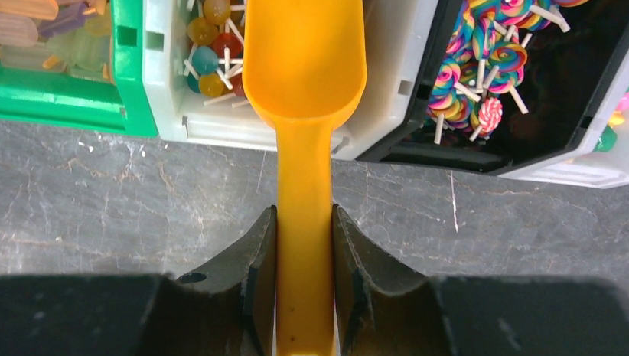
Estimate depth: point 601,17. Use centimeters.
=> 18.7 cm
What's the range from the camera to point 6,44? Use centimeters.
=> 16.3 cm
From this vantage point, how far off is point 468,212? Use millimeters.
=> 308 mm
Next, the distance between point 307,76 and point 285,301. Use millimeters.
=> 100 mm
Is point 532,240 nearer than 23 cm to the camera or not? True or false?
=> False
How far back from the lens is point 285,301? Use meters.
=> 0.119 m
